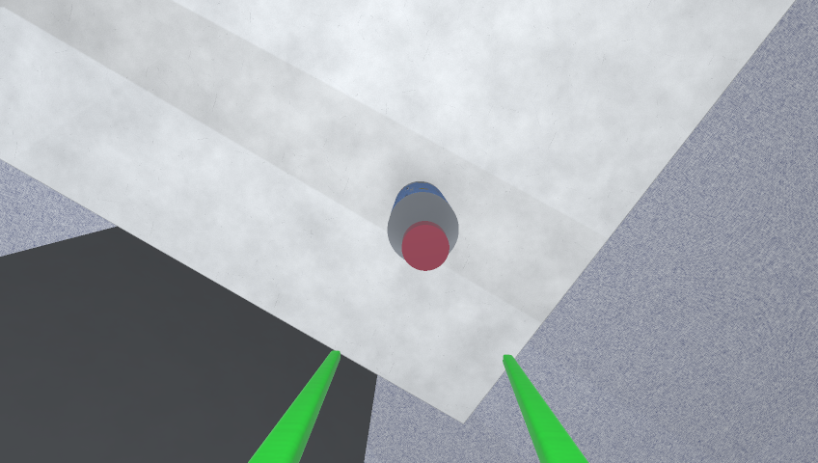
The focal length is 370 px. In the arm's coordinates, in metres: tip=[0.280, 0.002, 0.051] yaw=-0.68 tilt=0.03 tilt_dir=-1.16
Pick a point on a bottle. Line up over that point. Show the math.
Bottle: pixel (422, 235)
Going straight down, the gripper lands at: (416, 260)
Gap right in the picture: about 0.003 m
Gap up in the picture: about 0.025 m
Picture right, in the arm's axes = (cos(yaw), sin(yaw)) = (cos(-0.68), sin(-0.68)) = (0.778, -0.629)
Picture up, in the arm's axes = (-sin(yaw), cos(yaw)) = (0.629, 0.778)
Move = gap right * picture right + gap up * picture up = 0.003 * (0.778, -0.629) + 0.025 * (0.629, 0.778) = (0.018, 0.018) m
New position = tip + move = (0.280, 0.002) + (0.018, 0.018) = (0.298, 0.020) m
Distance to move = sqrt(0.018^2 + 0.018^2) = 0.025 m
Lined up to begin with (within 0.02 m)? 0.025 >= 0.02, so no
